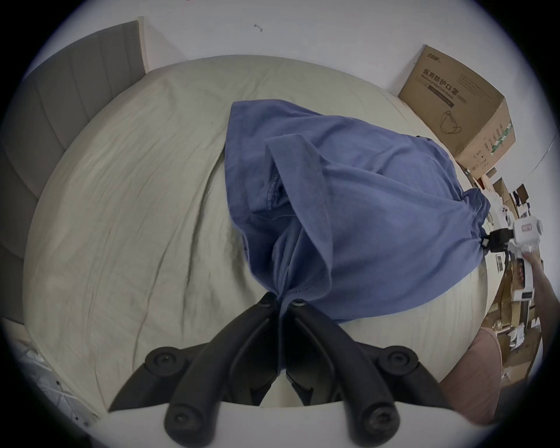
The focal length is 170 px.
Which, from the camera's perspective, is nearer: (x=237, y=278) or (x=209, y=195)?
(x=237, y=278)

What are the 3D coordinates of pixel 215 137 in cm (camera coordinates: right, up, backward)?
(-8.4, 11.3, -18.5)

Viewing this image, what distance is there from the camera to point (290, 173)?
133 mm

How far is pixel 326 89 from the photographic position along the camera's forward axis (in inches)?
13.55

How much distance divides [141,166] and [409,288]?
35.3 centimetres

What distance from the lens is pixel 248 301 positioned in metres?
0.116

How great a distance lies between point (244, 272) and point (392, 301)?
156 millimetres

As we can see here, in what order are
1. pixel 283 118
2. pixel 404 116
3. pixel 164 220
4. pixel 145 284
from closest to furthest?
pixel 145 284, pixel 164 220, pixel 283 118, pixel 404 116

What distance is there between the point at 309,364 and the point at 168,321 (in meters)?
0.107

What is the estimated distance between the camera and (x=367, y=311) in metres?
0.135

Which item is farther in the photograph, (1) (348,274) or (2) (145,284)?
(1) (348,274)

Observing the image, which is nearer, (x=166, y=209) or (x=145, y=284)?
(x=145, y=284)

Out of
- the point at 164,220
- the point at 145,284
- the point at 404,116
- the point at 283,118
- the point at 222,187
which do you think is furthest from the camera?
the point at 404,116

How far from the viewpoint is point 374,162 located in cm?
20.8

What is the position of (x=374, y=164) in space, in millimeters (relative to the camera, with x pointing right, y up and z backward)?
(136, 87, -205)

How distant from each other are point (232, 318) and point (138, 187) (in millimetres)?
168

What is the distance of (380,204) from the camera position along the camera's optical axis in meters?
0.176

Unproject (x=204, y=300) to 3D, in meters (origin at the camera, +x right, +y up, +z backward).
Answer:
(-0.058, -0.058, -0.109)

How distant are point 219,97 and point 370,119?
1.090ft

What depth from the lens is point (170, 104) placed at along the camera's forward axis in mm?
221

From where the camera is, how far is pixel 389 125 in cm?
31.6

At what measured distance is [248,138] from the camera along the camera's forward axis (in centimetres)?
18.9

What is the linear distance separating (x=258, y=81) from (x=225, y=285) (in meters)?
0.437
